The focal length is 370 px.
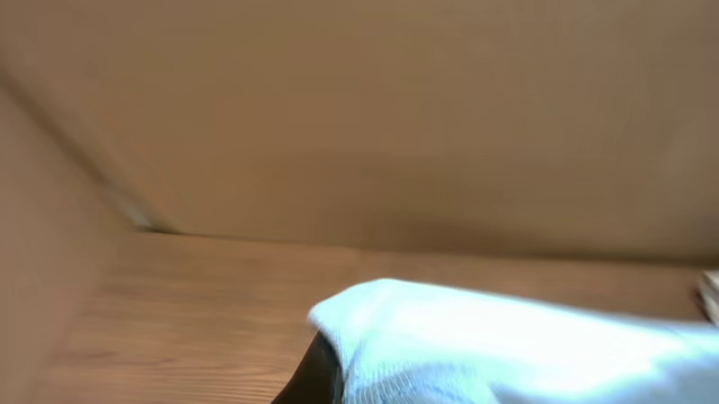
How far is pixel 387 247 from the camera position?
2.392 ft

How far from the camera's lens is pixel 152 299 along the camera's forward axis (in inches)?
26.96

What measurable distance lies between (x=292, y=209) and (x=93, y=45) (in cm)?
35.7

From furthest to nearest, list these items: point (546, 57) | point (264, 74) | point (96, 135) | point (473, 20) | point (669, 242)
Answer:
point (669, 242), point (96, 135), point (264, 74), point (546, 57), point (473, 20)

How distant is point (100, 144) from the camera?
562 millimetres

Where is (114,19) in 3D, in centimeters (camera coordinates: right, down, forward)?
(-26.6, -19.8, 38.9)

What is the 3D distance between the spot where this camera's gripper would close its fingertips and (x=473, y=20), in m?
0.362

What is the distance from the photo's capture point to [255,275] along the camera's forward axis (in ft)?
2.336

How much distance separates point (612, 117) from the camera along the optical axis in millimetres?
447

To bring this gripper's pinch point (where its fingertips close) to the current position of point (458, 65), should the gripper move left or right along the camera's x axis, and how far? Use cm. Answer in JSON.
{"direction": "right", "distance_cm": 10.9}

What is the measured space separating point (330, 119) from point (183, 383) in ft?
1.579

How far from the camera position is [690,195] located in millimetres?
553

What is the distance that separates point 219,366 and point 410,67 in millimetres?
545

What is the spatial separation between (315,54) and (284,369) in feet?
1.577

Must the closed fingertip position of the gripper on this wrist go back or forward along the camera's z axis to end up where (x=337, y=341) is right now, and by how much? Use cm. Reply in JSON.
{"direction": "back", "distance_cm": 1.9}

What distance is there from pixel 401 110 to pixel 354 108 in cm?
5.9

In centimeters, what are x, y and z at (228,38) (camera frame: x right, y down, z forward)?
(-14.4, -18.0, 39.6)

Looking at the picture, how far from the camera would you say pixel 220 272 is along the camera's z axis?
71.9cm

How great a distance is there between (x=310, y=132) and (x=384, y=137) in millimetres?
102

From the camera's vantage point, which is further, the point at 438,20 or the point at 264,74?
the point at 264,74

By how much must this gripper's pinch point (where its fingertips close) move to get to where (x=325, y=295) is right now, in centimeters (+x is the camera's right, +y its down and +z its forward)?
(-6.5, 13.8, 58.3)

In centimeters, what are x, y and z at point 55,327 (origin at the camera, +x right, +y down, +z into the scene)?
(-53.2, 21.6, 62.9)

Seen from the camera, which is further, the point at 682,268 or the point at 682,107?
the point at 682,268

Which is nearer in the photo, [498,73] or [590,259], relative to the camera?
[498,73]

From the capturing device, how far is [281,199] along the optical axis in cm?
63.0

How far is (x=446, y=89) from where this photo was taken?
0.428m

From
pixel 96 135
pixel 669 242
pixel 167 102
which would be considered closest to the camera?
pixel 167 102
